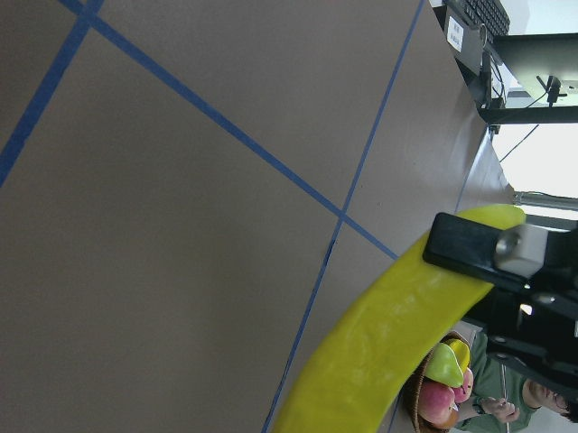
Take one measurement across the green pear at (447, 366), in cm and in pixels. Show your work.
Real size ~ 6.4 cm
Opposite edges: (441, 382), (453, 352)
Apparent size = sqrt((453 - 441)**2 + (382 - 352)**2) = 32 px
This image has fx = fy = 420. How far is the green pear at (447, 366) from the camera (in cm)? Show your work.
Distance = focal length * real size / apparent size = 420 * 6.4 / 32 = 84.0 cm
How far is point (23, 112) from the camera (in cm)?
28.7
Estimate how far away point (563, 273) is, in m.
0.144
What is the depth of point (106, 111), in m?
0.329
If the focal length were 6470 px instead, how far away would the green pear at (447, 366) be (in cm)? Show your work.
Distance = focal length * real size / apparent size = 6470 * 6.4 / 32 = 1294.0 cm
